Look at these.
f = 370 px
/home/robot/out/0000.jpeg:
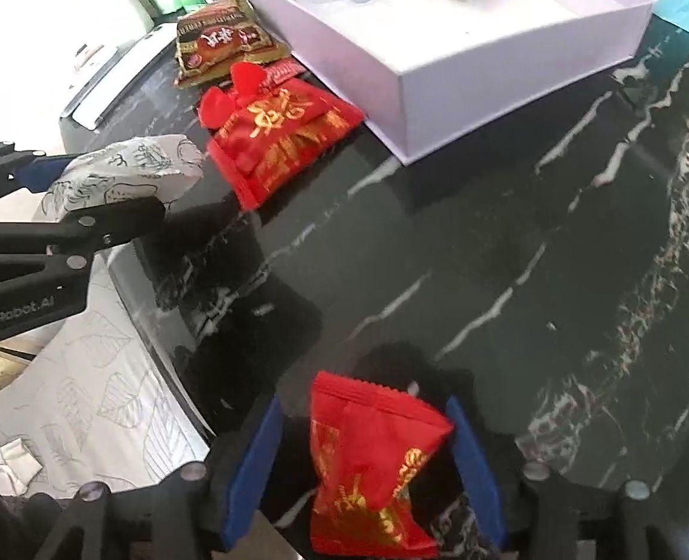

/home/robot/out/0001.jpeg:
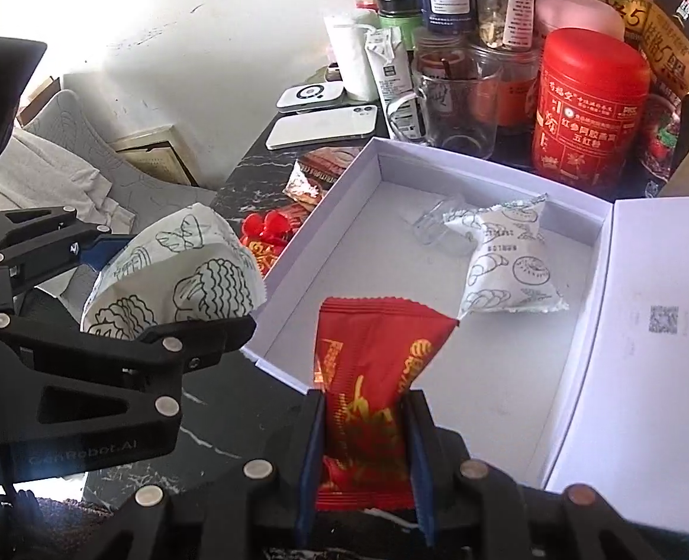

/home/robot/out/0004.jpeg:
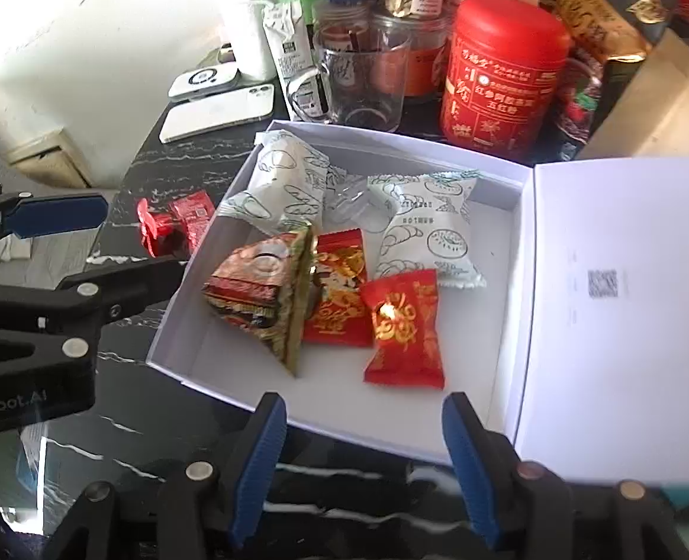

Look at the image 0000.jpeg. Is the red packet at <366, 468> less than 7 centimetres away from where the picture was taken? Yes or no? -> no
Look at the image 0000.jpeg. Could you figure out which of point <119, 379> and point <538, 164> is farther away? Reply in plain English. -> Probably point <119, 379>.
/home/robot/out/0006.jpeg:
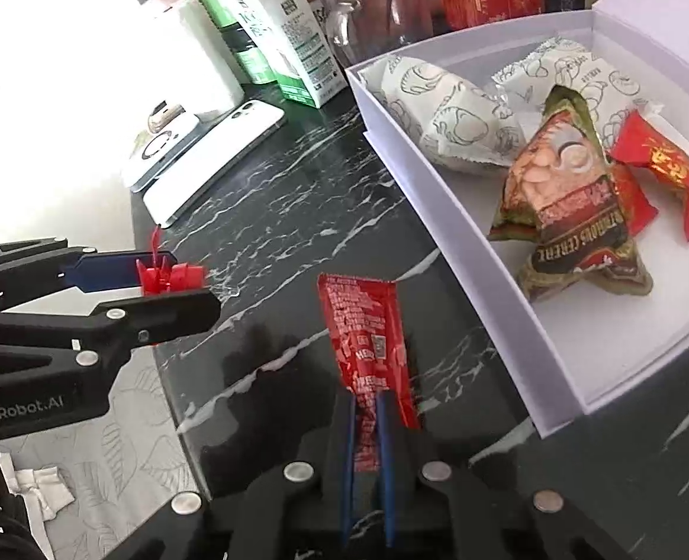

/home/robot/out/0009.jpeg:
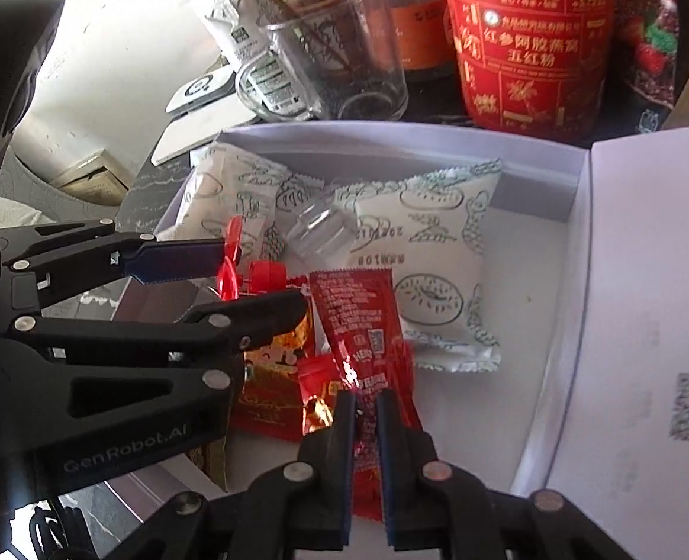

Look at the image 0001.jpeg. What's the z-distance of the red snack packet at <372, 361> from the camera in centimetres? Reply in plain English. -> I'd estimate 11 centimetres.
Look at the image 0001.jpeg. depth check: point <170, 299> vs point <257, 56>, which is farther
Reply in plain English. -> Farther: point <257, 56>
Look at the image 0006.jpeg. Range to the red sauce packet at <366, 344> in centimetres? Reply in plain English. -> Maybe 13 centimetres.
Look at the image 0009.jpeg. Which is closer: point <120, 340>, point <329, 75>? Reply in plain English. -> Point <120, 340> is the nearer one.
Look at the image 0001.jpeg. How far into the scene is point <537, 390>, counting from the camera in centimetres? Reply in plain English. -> Point <537, 390> sits about 22 centimetres away.
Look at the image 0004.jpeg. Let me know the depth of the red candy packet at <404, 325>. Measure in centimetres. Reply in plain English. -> Roughly 22 centimetres from the viewpoint.
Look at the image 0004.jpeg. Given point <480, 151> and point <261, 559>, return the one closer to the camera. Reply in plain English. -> Pretty sure it's point <261, 559>.
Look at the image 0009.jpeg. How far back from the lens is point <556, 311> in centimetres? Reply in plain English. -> Depth: 15 centimetres.
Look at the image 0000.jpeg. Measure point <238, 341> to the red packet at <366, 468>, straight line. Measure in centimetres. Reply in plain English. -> Roughly 9 centimetres.
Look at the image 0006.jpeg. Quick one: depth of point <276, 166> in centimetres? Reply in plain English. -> Depth: 27 centimetres.
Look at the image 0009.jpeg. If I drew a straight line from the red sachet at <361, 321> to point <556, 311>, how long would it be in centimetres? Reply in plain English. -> Roughly 10 centimetres in a straight line.
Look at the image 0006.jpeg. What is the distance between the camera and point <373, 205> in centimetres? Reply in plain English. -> Around 22 centimetres.
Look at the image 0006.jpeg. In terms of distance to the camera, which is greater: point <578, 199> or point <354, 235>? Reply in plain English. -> The farther one is point <354, 235>.
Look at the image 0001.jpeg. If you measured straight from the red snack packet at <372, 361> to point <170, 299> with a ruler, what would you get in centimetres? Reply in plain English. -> I get 8 centimetres.
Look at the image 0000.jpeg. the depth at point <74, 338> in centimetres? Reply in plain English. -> 54 centimetres or so.
